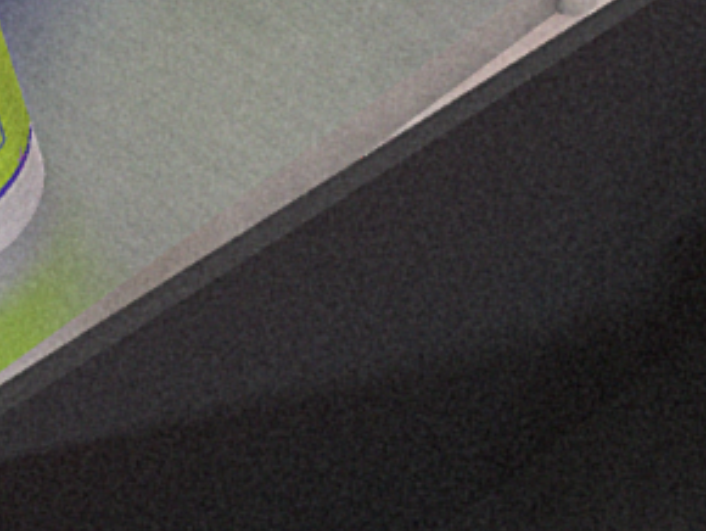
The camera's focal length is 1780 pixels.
depth of the spot at (x=74, y=388)
[A] 0.197 m
[B] 0.408 m
[C] 0.137 m
[D] 0.284 m
D
Guess how far the spot at (x=434, y=283) is from the lens.
[A] 0.567 m
[B] 0.332 m
B
Could you work out the distance between the spot at (x=527, y=249) and the spot at (x=456, y=400)?
[A] 0.078 m
[B] 0.037 m
B
Estimate depth: the spot at (x=395, y=386).
[A] 0.773 m
[B] 0.517 m
[C] 0.345 m
[D] 0.231 m
C
Measure the straight-line distance from the spot at (x=395, y=386) to the spot at (x=132, y=74).
[A] 0.053 m
[B] 0.093 m
[C] 0.030 m
[D] 0.165 m
D
Quick one: depth of the spot at (x=699, y=339)?
[A] 0.968 m
[B] 0.636 m
[C] 1.474 m
[D] 0.418 m
D
Tell me which of the spot at (x=132, y=74) and the spot at (x=456, y=400) sits nearer to the lens.
[A] the spot at (x=456, y=400)
[B] the spot at (x=132, y=74)
A
What distance is the spot at (x=527, y=249) from the camera at?
[A] 0.346 m
[B] 0.522 m
A
